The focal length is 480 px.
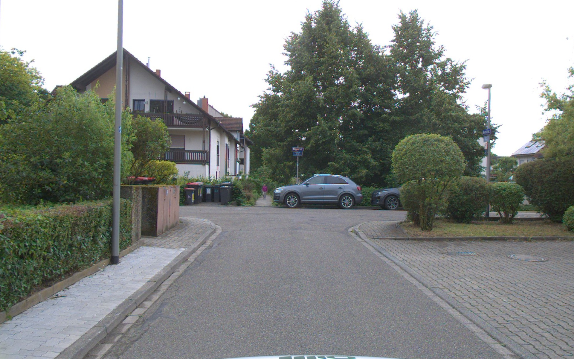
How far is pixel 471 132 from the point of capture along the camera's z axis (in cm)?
2750

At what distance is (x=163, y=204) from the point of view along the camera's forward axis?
11361 millimetres

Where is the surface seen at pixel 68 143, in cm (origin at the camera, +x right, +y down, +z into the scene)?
(-359, -51, 775)

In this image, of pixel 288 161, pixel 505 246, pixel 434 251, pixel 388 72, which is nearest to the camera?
pixel 434 251

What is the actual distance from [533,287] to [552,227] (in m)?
8.44

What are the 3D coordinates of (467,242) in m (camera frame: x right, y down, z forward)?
(4.32, 1.55, 11.87)

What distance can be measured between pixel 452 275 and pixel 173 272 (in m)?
4.52

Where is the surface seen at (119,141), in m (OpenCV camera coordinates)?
(-2.75, -0.53, 7.70)

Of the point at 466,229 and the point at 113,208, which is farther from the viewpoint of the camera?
the point at 466,229

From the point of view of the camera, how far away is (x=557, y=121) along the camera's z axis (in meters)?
15.4

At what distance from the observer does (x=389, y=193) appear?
22.6 m

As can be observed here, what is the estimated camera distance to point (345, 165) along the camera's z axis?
26326 millimetres

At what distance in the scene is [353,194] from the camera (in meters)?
22.9

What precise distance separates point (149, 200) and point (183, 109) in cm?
3033

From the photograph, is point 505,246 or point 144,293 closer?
point 144,293

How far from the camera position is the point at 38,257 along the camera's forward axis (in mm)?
5243

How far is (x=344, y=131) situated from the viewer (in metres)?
28.7

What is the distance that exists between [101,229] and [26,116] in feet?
7.00

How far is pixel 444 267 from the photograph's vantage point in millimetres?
8558

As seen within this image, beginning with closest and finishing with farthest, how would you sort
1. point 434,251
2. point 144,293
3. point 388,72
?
point 144,293, point 434,251, point 388,72

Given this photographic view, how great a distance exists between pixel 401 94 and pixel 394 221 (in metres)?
15.3

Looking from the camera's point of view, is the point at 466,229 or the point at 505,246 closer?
the point at 505,246

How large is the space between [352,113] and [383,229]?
13334 mm
